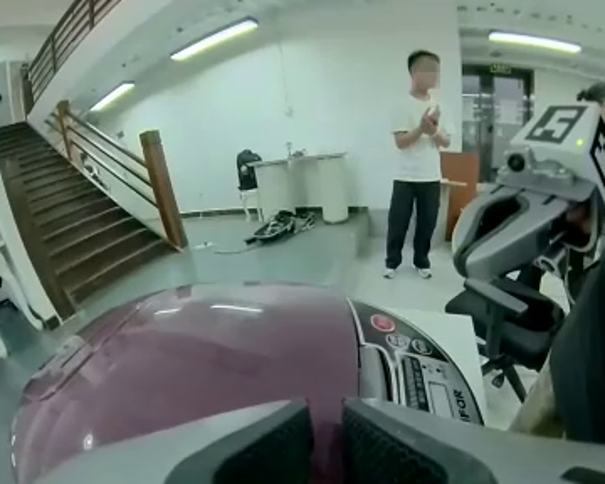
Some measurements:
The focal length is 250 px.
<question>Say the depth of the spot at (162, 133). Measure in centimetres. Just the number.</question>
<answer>380.6</answer>
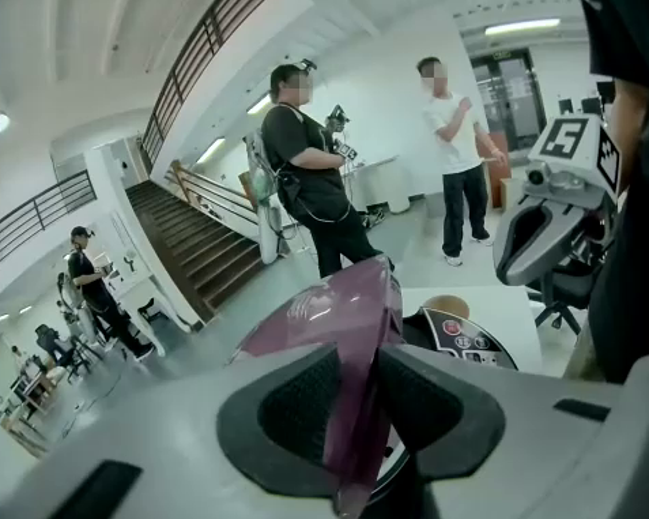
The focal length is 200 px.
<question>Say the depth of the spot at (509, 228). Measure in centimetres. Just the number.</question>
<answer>17.1</answer>
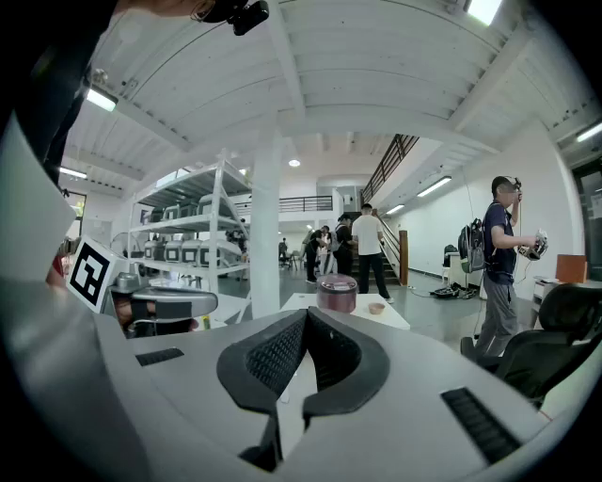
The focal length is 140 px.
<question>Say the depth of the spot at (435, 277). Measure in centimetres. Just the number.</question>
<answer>308.7</answer>
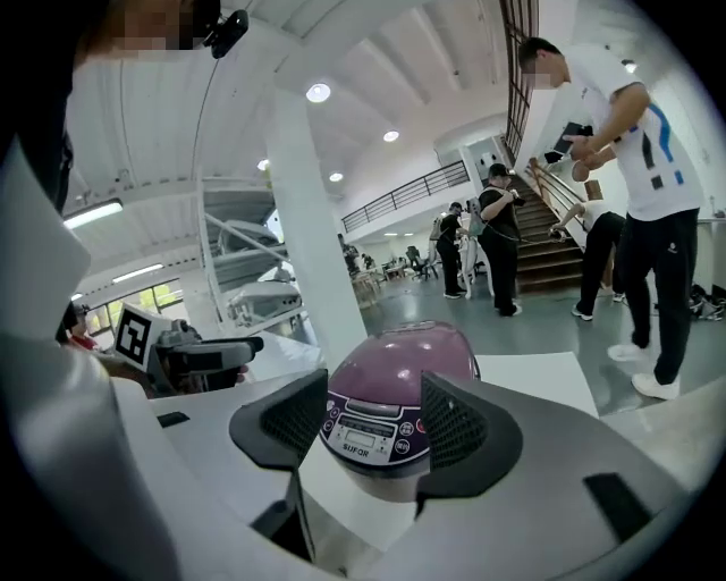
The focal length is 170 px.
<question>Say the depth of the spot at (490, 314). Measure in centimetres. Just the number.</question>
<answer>178.9</answer>
